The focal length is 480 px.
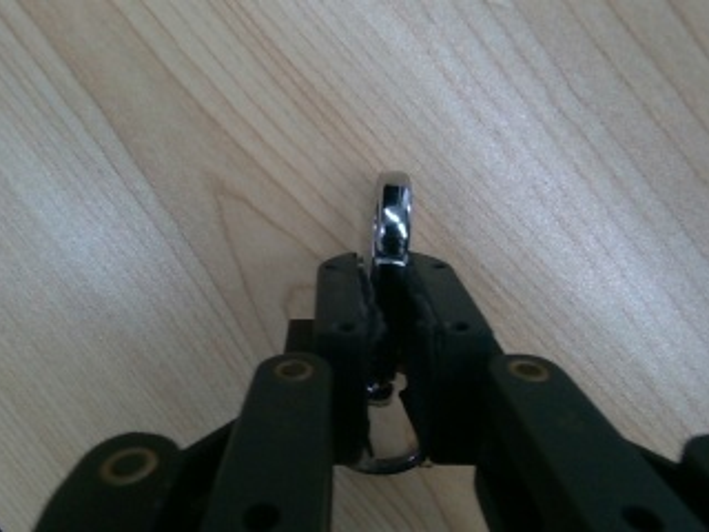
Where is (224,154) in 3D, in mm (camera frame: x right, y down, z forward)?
(-30, -26, 110)

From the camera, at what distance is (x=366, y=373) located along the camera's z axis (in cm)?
7.6

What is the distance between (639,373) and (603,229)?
0.03m

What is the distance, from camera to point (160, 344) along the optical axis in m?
0.12

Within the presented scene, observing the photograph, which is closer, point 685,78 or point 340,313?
point 340,313

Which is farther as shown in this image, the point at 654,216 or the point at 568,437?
the point at 654,216

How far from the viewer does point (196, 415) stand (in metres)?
0.12

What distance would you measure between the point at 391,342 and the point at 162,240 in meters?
0.06

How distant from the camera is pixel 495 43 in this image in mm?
106

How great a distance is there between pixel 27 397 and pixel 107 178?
5.9 cm

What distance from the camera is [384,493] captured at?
115mm

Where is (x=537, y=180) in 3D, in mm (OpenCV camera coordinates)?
(40, -19, 108)

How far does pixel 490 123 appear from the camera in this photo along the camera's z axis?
10.7 centimetres

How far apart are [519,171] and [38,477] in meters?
0.14

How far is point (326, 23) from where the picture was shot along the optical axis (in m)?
0.11

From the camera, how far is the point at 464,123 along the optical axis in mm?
108

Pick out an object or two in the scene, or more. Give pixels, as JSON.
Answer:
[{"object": "shiny metal ring", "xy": [391, 220]}]
